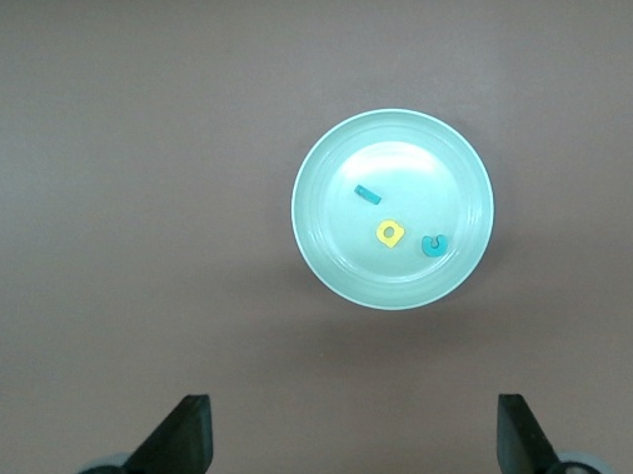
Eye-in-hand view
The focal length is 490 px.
Figure out the distance from the fingertips to the green plate at (392, 179). Measure in mm.
The distance separating the green plate at (392, 179) from the fingertips is 343 millimetres.
